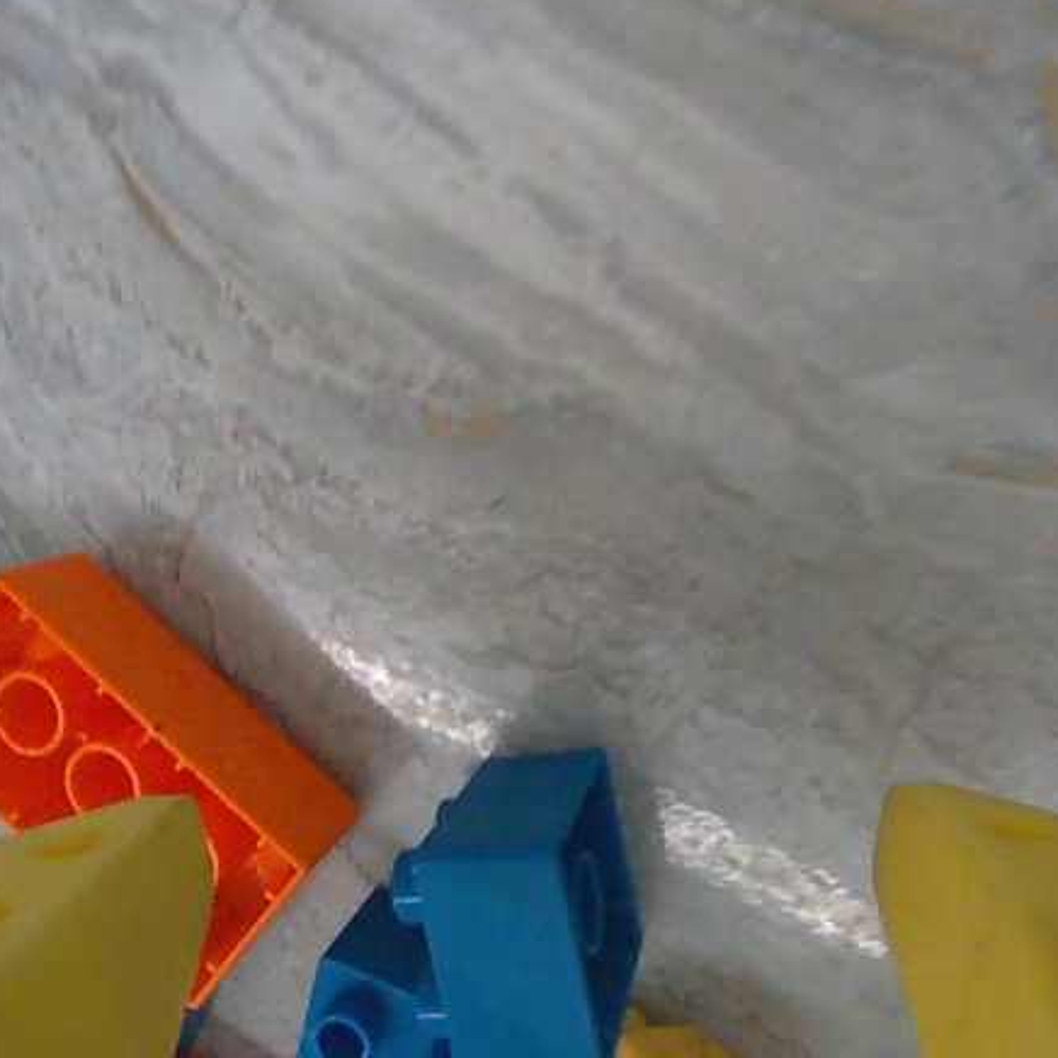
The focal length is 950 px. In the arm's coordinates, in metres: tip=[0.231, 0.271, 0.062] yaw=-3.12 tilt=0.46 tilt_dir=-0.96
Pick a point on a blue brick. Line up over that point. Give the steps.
Blue brick: pixel (518, 901)
Going straight down, the gripper lands at: (627, 696)
Gap right in the picture ~ -0.008 m
Gap up in the picture ~ -0.016 m
Picture right, in the arm's axes = (cos(yaw), sin(yaw)) = (cos(-3.12), sin(-3.12)) = (-1.000, -0.022)
Picture up, in the arm's axes = (-sin(yaw), cos(yaw)) = (0.022, -1.000)
Move = gap right * picture right + gap up * picture up = -0.008 * (-1.000, -0.022) + (-0.016) * (0.022, -1.000) = (0.008, 0.016) m
New position = tip + move = (0.231, 0.271) + (0.008, 0.016) = (0.239, 0.287) m
Distance to move = sqrt(0.008**2 + 0.016**2) = 0.018 m
Lined up already (within 0.02 m)? 0.018 < 0.02, so yes
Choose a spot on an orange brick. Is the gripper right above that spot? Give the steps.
Orange brick: pixel (117, 743)
Going straight down, the gripper lands at: (627, 696)
Gap right in the picture ~ -0.072 m
Gap up in the picture ~ -0.005 m
Picture right, in the arm's axes = (cos(yaw), sin(yaw)) = (cos(-3.12), sin(-3.12)) = (-1.000, -0.022)
Picture up, in the arm's axes = (-sin(yaw), cos(yaw)) = (0.022, -1.000)
Move = gap right * picture right + gap up * picture up = -0.072 * (-1.000, -0.022) + (-0.005) * (0.022, -1.000) = (0.072, 0.007) m
New position = tip + move = (0.231, 0.271) + (0.072, 0.007) = (0.303, 0.278) m
Distance to move = sqrt(0.072**2 + 0.007**2) = 0.072 m
Lined up (within 0.02 m)? 0.072 >= 0.02, so no
